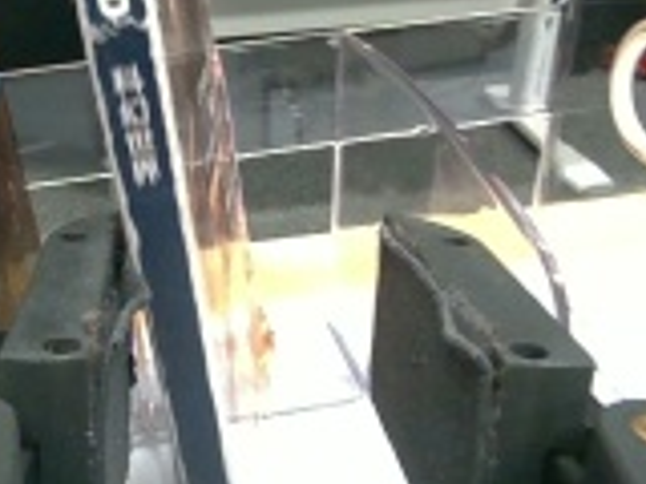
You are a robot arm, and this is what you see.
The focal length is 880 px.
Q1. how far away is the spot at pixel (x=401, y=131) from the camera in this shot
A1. Maybe 11.8 in.

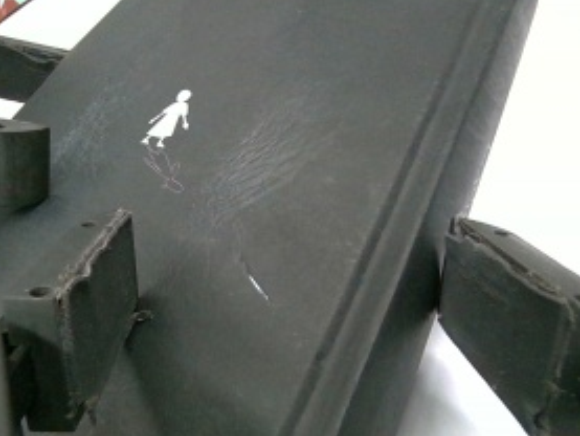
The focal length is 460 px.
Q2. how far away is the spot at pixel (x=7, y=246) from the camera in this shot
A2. Maybe 4.4 in.

